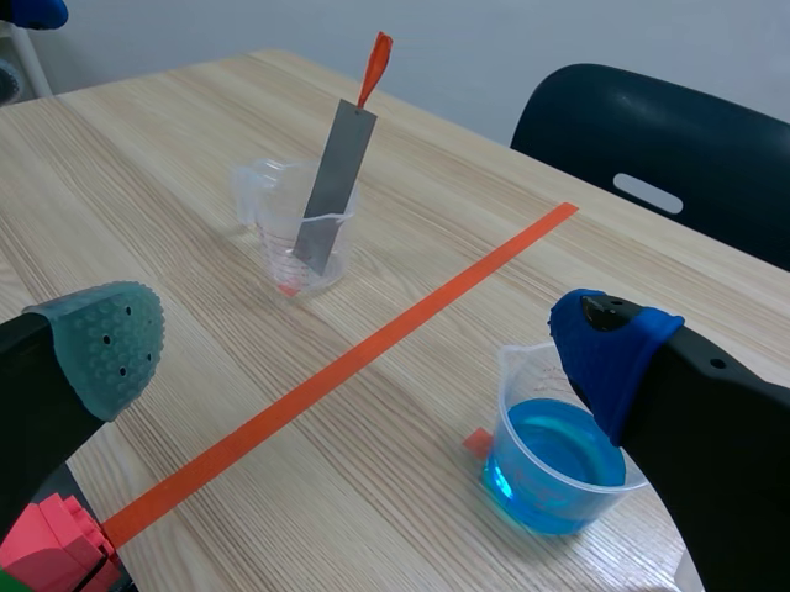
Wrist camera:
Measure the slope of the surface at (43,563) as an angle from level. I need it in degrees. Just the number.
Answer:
69
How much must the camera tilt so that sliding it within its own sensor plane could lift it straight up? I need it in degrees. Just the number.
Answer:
44
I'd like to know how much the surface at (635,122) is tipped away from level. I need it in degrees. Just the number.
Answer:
77
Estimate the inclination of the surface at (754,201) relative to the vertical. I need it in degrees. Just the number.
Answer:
12
